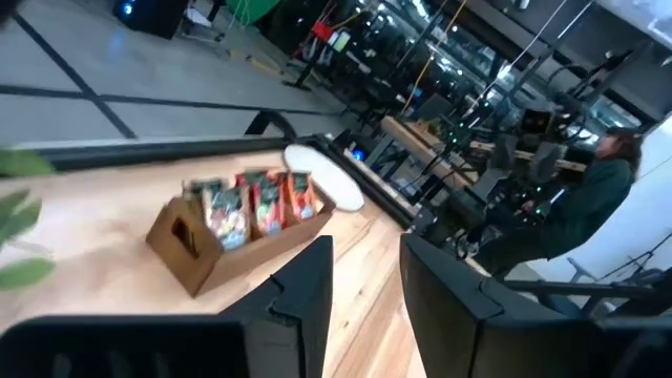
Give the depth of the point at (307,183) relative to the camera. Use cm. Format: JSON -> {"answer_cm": 49.7}
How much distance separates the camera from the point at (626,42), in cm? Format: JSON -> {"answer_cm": 314.8}
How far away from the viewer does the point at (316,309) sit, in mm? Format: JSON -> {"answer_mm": 74}
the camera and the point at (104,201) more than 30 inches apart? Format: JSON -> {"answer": false}
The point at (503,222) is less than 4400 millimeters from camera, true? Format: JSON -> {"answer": true}
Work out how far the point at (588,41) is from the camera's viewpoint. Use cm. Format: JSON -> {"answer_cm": 327.5}
